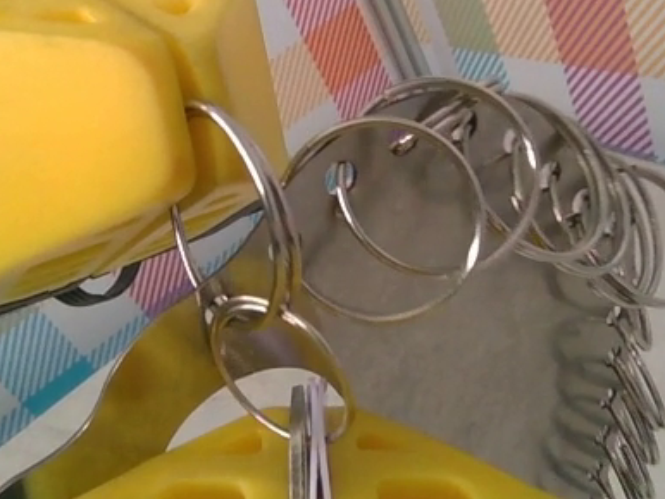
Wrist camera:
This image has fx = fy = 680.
The camera is separated from the spot at pixel (371,16) by 33 inches.
The spot at pixel (522,52) is at a depth of 28 inches.
Measured point to point, the spot at pixel (87,332) and the spot at pixel (522,52) are 23 inches apart.
The spot at pixel (87,332) appears at a camera distance of 32 inches.
In this image, the depth of the spot at pixel (572,95) is roughly 27 inches.
The spot at pixel (262,494) is at a depth of 3 inches.
The photo places the spot at pixel (142,289) at a depth of 32 inches.
